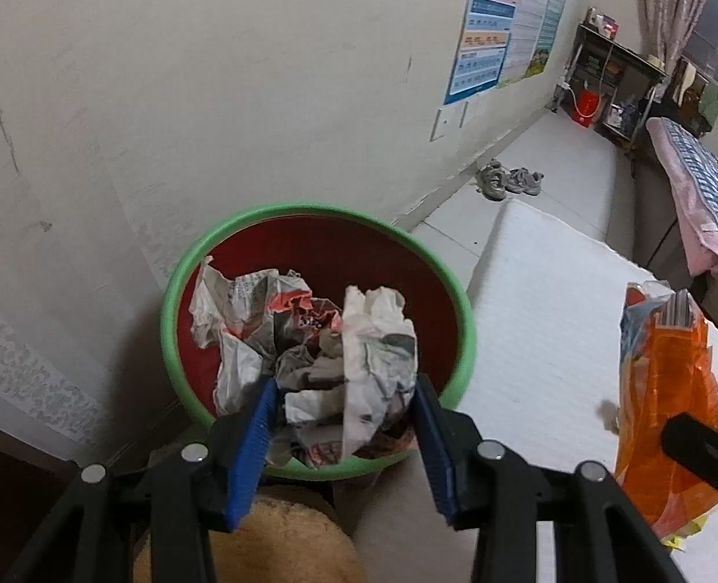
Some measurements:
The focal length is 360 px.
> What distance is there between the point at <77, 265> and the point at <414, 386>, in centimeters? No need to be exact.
36 cm
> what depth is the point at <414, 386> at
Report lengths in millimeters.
107 mm
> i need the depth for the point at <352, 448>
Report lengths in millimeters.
95 mm
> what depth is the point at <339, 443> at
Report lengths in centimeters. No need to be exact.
10 cm
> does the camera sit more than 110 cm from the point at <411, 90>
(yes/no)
No
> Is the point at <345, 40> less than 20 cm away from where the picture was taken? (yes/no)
No
